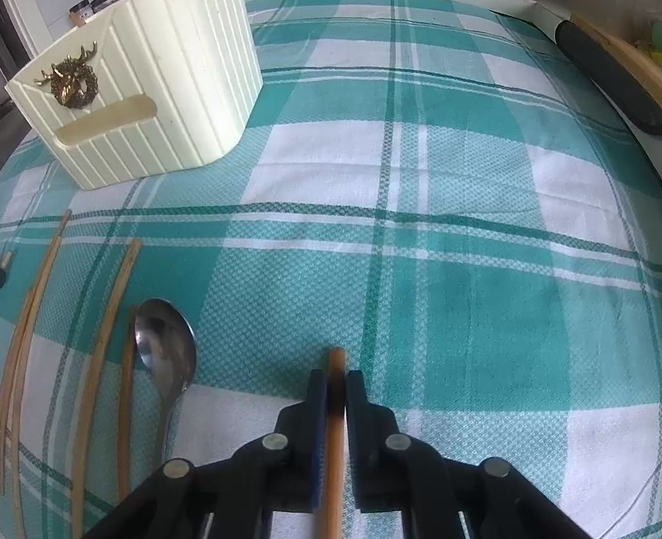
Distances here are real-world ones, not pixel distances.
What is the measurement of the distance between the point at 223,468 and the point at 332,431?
60 mm

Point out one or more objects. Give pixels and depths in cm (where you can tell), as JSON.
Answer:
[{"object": "dark roll", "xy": [614, 78]}, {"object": "spoon", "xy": [164, 344], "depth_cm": 11.9}]

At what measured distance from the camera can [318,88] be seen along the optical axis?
9.10 inches

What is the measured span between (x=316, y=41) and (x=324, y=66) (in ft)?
0.244

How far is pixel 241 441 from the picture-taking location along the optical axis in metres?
0.116

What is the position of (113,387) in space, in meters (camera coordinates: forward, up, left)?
(0.128, -0.058, 0.113)

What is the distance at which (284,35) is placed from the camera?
0.308 metres

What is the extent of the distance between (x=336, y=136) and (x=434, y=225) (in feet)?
0.297

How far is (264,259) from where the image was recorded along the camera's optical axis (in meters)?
0.158

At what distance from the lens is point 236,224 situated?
168mm

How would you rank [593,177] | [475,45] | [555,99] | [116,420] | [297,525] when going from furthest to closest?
[475,45] → [555,99] → [593,177] → [116,420] → [297,525]

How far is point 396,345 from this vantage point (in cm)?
13.1

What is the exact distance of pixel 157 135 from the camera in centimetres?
16.7

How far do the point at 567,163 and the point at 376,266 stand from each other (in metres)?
0.175

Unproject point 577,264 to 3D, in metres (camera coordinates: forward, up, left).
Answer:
(0.142, 0.006, -0.139)

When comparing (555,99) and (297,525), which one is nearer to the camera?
(297,525)

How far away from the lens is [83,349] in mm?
139

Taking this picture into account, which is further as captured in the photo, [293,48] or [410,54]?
[293,48]
